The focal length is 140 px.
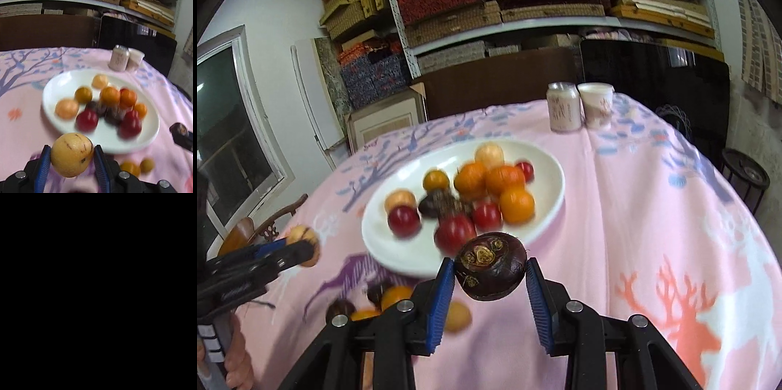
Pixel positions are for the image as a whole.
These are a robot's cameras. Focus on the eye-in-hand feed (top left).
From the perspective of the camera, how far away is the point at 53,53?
0.523 meters

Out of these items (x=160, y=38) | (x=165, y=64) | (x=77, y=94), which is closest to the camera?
(x=77, y=94)

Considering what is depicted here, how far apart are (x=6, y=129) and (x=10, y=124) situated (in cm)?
1.4

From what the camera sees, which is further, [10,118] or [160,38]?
[160,38]

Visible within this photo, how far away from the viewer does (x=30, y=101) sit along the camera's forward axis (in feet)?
0.905

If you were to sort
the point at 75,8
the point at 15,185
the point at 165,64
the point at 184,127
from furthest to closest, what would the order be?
the point at 165,64
the point at 75,8
the point at 184,127
the point at 15,185

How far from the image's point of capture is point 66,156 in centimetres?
9.6

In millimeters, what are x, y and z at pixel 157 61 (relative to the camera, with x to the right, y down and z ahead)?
(689, -401, 1406)

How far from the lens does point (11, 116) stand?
0.751ft

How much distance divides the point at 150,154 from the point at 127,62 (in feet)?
1.183

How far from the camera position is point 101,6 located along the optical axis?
1.087m

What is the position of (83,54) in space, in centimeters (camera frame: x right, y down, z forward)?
(-5.3, -18.4, 57.7)

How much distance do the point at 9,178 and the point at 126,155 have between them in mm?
207

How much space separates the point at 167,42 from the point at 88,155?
63.27 inches

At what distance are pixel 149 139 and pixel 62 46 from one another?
42.76 inches

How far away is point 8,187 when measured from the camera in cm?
4.9

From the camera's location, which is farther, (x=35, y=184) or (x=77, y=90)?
(x=77, y=90)

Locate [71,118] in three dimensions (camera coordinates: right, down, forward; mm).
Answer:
(-45, 40, 246)

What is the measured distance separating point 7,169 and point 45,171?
12.4cm

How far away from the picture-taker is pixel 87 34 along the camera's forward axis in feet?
3.711

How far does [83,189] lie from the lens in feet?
0.526

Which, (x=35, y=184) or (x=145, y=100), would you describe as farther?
(x=145, y=100)

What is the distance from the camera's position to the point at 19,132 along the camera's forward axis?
207 millimetres
